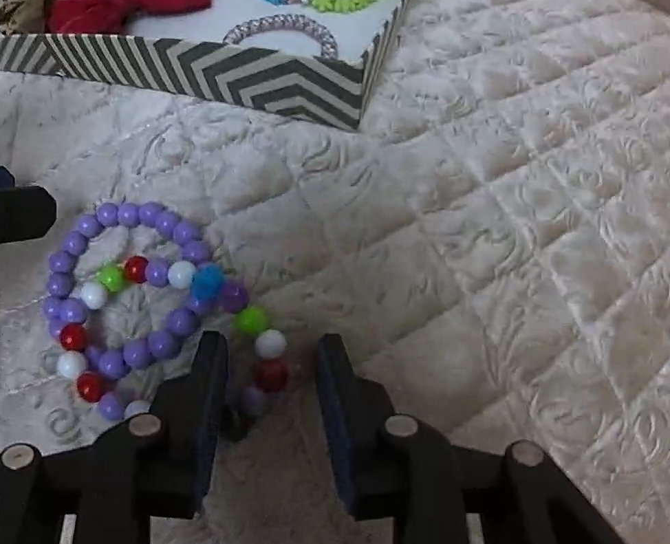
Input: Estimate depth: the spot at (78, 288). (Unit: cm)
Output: 13.3 cm.
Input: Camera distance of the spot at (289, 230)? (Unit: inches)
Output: 5.8 in.
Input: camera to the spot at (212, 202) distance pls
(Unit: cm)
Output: 15.4 cm.
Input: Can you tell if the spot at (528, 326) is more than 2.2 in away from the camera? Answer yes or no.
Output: Yes.
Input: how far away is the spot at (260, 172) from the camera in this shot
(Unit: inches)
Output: 6.3 in.
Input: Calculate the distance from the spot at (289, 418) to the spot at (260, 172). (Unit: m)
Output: 0.094 m.
